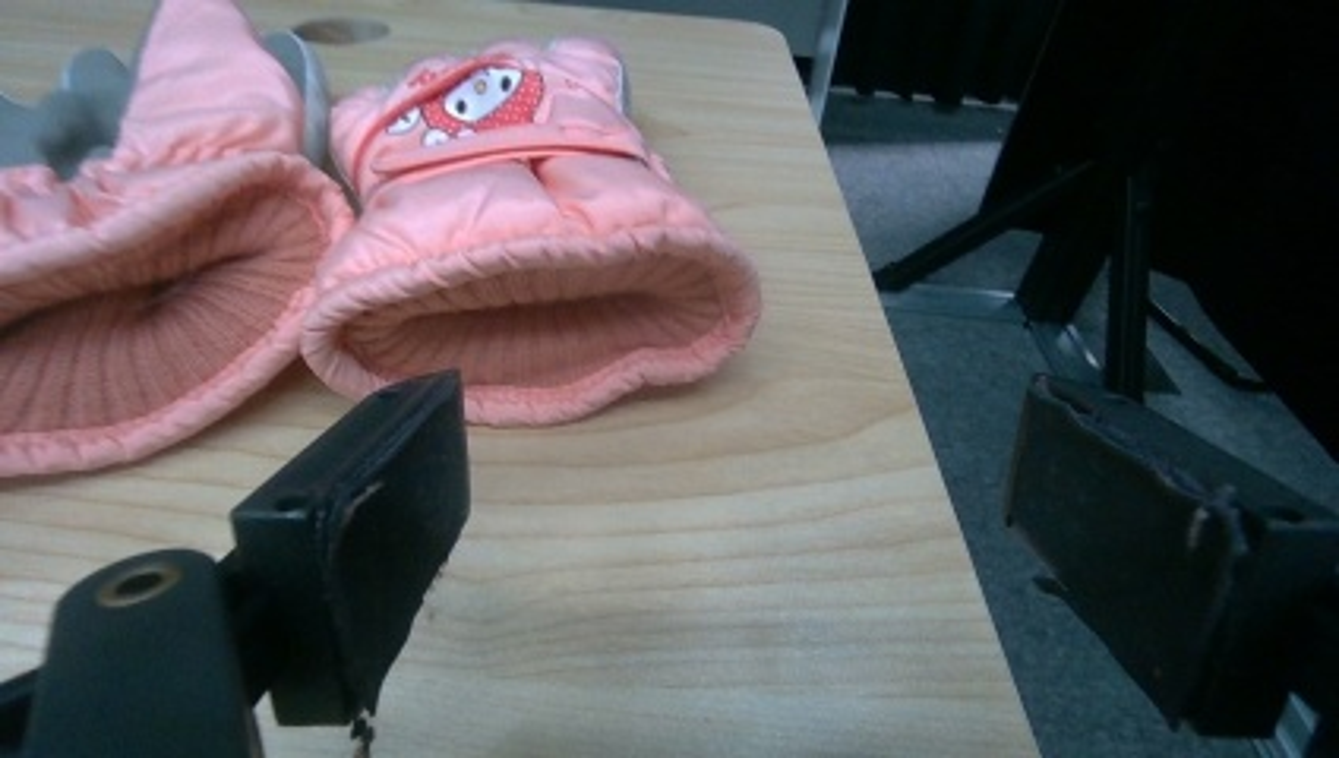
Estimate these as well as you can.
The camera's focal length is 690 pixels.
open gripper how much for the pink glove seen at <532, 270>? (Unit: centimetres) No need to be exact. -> Looks like 8 centimetres.
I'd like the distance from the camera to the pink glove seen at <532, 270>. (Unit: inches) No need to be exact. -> The camera is 5 inches from the pink glove seen at <532, 270>.
